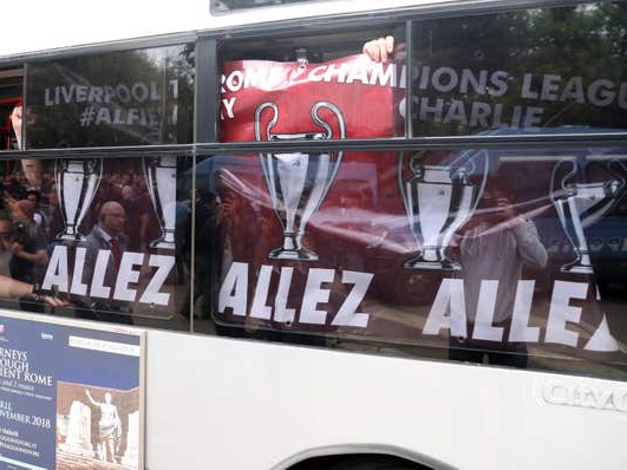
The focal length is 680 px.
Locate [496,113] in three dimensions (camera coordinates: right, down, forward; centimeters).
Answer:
(68, -45, 255)

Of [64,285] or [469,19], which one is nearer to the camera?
[469,19]

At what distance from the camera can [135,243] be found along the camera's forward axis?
10.6 feet

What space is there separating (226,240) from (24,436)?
1.60 meters

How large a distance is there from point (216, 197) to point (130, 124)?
0.61m

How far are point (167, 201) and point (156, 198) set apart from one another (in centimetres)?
7

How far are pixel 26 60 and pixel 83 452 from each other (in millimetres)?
2007

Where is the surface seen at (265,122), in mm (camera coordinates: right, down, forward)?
(-209, -486, 2940)

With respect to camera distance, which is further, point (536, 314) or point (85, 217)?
point (85, 217)

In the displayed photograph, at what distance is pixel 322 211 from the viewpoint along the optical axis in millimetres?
2868

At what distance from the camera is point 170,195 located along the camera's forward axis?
3.13m

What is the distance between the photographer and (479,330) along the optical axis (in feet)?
8.54

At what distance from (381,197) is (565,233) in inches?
27.6

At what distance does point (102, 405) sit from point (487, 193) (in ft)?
6.70

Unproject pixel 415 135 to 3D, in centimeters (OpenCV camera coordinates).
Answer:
(39, -39, 267)

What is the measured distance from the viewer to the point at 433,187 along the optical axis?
105 inches

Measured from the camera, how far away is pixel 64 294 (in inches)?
136

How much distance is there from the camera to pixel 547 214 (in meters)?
2.53

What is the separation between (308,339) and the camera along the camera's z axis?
2.85 metres

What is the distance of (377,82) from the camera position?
9.04ft

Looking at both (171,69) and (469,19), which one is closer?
(469,19)
